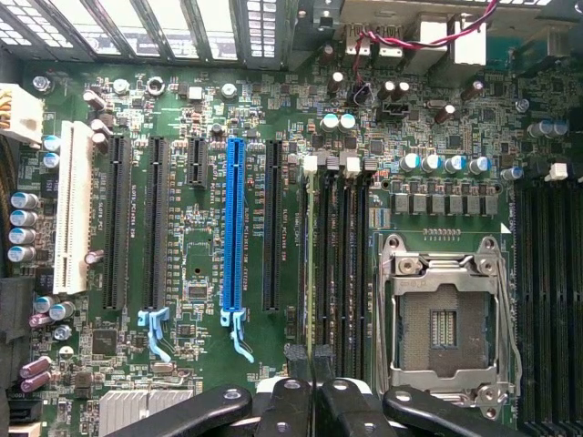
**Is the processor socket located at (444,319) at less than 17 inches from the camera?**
yes

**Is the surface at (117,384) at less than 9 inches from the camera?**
yes

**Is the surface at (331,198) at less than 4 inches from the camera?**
no

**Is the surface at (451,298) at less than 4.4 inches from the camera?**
no

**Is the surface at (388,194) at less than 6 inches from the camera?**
no

